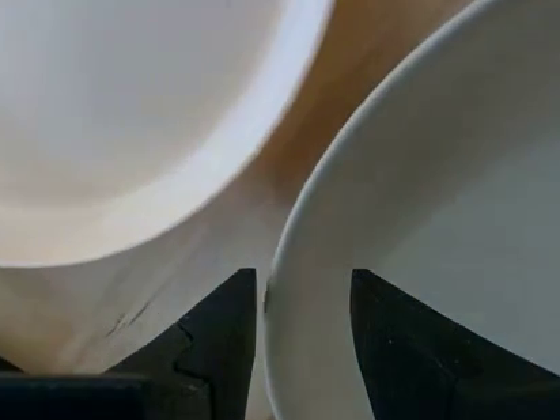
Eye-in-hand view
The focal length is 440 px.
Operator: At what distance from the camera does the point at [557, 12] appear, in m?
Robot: 0.093 meters
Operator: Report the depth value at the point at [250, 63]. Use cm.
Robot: 11.4 centimeters
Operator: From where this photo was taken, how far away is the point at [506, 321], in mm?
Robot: 136 millimeters
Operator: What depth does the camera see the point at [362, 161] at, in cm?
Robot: 10.4 centimeters
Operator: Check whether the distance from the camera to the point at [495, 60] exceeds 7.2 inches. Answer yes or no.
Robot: no
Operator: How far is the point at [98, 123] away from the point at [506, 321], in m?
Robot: 0.137 meters
